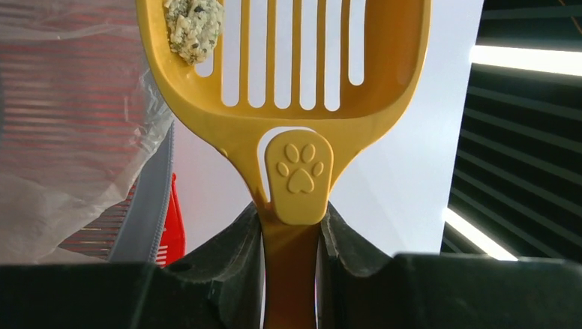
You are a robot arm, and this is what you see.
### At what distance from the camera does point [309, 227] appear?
10.8 centimeters or so.

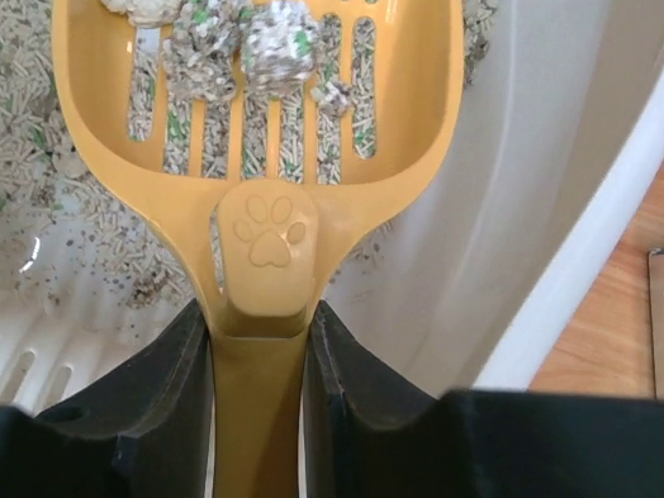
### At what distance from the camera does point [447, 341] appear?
24.1 centimeters or so.

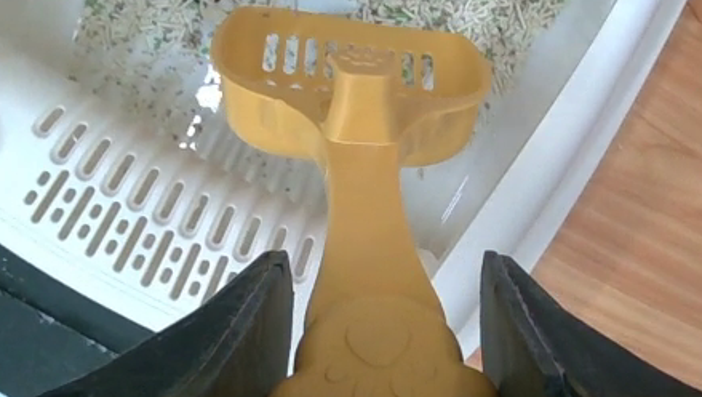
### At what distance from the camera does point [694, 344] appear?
37.0 centimeters or so.

